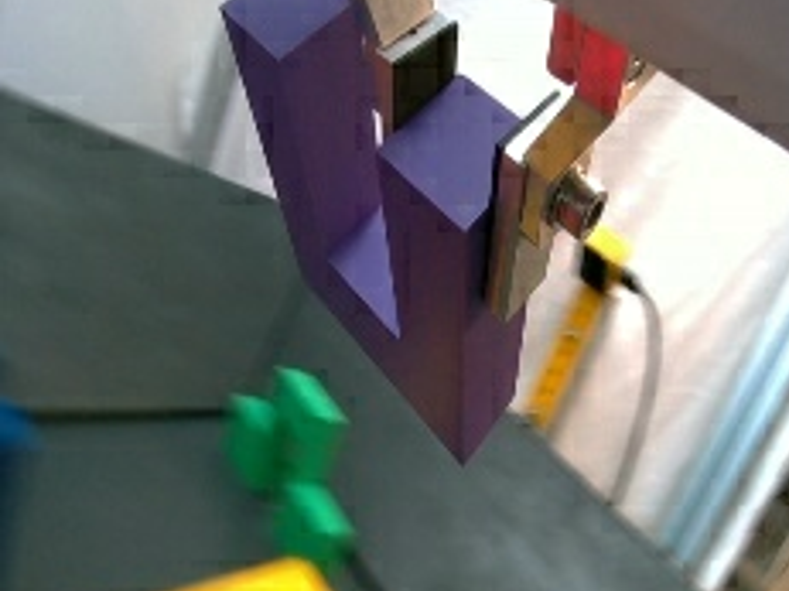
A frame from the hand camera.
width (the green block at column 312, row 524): 6.6 cm
